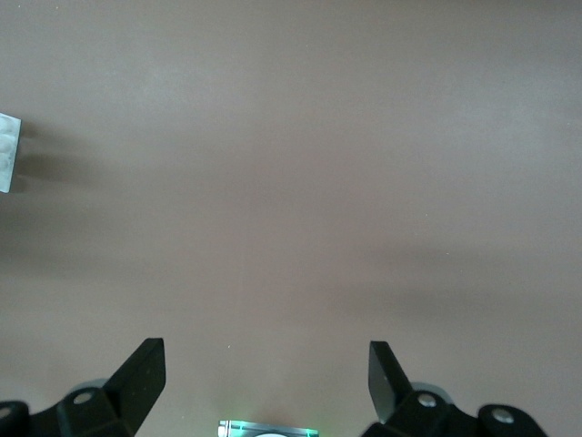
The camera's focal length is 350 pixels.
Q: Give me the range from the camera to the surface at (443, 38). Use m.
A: 0.542 m
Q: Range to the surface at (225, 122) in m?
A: 0.573 m
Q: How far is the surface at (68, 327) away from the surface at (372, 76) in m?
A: 0.697 m
